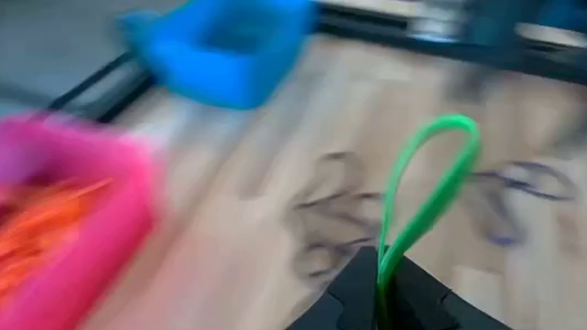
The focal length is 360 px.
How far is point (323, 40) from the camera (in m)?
0.521
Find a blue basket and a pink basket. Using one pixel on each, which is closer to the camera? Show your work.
Blue basket: at (247, 33), depth ≈ 50.7 cm
Pink basket: at (58, 146), depth ≈ 28.0 cm
Depths: 28.0 < 50.7
Closer: pink basket
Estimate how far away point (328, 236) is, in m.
0.298
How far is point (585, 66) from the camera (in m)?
0.482
